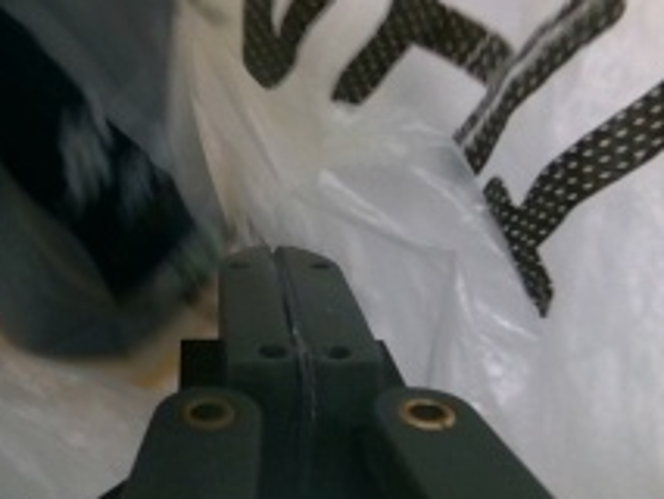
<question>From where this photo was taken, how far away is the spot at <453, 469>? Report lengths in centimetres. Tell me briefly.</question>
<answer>I'd estimate 6.5 cm.</answer>
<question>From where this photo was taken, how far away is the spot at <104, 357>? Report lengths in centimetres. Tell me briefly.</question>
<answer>I'd estimate 15.6 cm.</answer>
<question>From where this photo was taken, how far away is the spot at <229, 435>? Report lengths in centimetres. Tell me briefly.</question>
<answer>I'd estimate 6.6 cm.</answer>
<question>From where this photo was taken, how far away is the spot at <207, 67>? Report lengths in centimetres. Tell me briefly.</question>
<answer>I'd estimate 16.4 cm.</answer>
